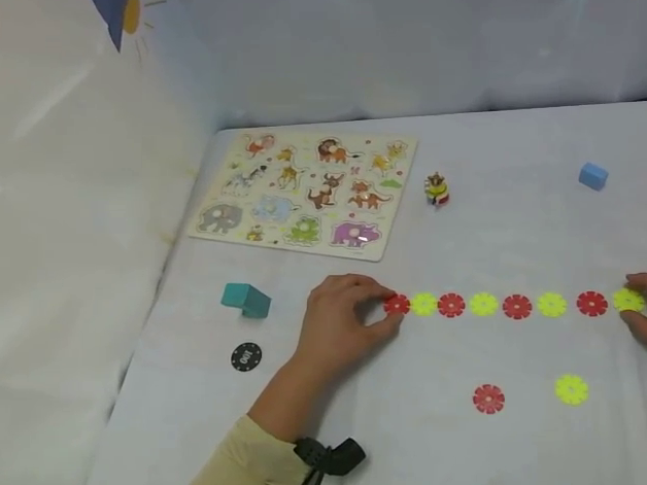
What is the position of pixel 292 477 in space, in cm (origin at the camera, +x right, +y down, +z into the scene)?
(-2.7, 24.3, 44.9)

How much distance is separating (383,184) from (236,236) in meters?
0.222

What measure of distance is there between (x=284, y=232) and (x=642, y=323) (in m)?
0.455

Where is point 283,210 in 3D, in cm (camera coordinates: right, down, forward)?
(-5.4, -5.0, 68.8)

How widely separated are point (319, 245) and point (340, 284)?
10.7cm

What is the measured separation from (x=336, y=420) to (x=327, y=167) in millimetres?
388

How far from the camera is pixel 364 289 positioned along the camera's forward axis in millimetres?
541

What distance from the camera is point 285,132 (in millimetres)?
778

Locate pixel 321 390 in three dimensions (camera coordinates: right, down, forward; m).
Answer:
(-0.001, 0.170, 0.494)

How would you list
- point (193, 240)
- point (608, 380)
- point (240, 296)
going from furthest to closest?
point (193, 240), point (240, 296), point (608, 380)

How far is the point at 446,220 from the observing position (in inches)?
23.58

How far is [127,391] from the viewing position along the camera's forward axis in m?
0.627

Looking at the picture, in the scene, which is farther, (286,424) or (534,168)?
(534,168)

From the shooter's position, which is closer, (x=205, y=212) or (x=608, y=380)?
(x=608, y=380)

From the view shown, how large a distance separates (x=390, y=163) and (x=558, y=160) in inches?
9.12

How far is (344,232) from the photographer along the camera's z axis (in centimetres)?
63.7

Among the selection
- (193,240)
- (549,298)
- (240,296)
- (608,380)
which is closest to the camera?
(608,380)

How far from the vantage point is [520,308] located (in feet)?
1.685

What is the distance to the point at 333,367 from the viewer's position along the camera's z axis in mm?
501

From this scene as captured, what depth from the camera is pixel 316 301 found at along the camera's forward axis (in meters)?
0.544

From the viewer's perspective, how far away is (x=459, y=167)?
63.1 cm

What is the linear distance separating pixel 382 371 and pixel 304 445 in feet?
0.405
